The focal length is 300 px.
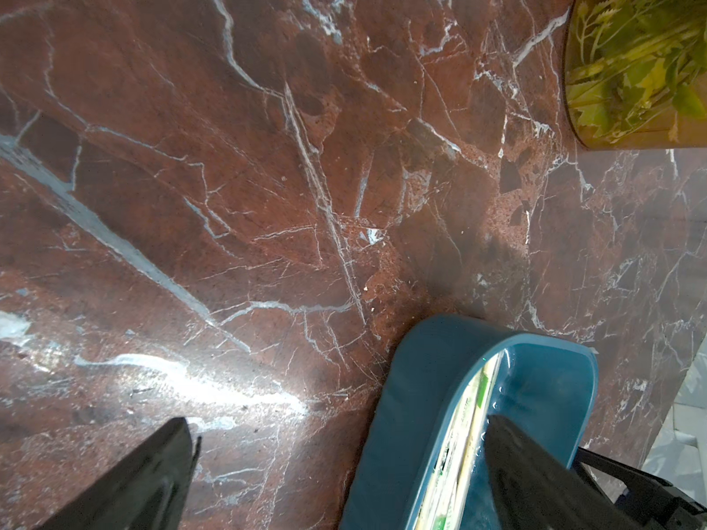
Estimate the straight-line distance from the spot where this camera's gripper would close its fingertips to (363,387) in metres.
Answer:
0.12

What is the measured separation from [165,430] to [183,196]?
93 millimetres

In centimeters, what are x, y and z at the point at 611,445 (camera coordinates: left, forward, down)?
(-39.0, 47.6, 25.7)

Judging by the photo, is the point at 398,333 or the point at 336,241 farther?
the point at 398,333

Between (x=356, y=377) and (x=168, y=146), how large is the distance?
0.550 feet

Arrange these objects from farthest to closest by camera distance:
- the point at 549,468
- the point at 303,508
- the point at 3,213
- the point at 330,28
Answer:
the point at 303,508 > the point at 330,28 > the point at 3,213 > the point at 549,468

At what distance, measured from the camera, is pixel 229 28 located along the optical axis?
129mm

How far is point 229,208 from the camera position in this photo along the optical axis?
0.14 meters

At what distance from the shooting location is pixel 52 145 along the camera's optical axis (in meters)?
0.11

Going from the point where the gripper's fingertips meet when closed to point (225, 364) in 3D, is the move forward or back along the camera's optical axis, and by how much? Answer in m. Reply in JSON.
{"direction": "forward", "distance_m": 0.064}

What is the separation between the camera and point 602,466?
298 mm

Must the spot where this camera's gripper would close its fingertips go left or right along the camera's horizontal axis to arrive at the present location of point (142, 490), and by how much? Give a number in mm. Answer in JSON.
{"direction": "left", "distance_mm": 47}

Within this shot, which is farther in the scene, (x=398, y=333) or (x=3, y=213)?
(x=398, y=333)

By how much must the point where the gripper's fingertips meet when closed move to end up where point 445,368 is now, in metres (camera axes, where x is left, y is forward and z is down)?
(-0.055, 0.072, 0.003)

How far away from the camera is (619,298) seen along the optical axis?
1.239ft

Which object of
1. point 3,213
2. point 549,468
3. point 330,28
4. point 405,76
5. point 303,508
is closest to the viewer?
point 549,468

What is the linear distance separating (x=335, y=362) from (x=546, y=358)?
0.580 ft

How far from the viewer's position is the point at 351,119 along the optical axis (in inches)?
6.52

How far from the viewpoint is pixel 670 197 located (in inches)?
15.14

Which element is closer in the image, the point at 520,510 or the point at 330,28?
the point at 520,510

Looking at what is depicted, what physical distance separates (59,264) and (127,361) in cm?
5.0

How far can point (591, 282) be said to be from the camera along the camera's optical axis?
1.105ft

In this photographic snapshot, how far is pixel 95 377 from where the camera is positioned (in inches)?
5.16

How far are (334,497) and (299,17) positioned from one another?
0.931ft

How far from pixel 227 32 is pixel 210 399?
17.1cm

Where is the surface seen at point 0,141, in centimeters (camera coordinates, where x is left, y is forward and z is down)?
(13.0, 10.1, -4.2)

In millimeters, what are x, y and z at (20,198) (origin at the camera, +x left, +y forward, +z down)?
(128, 107, -24)
